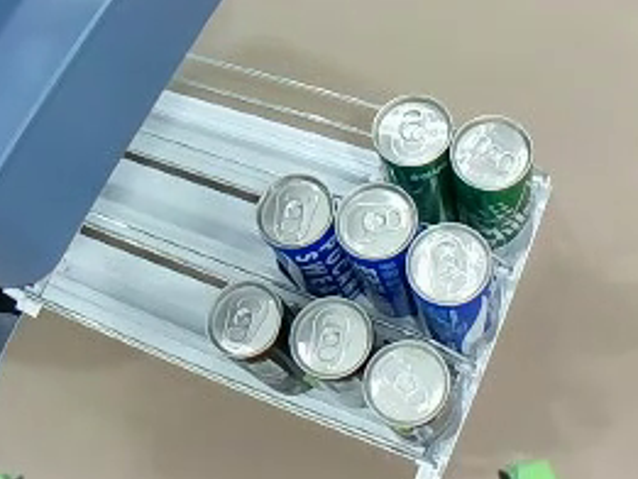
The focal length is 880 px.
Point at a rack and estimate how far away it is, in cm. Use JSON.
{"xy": [172, 235], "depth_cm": 72.2}
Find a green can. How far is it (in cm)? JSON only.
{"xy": [492, 150], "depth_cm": 53.4}
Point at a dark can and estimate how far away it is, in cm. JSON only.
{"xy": [377, 218], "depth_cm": 53.5}
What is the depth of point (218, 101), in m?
0.766
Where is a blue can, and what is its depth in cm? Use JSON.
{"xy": [297, 228], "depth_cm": 54.8}
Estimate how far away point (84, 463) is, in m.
0.671
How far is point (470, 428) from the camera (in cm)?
60.8
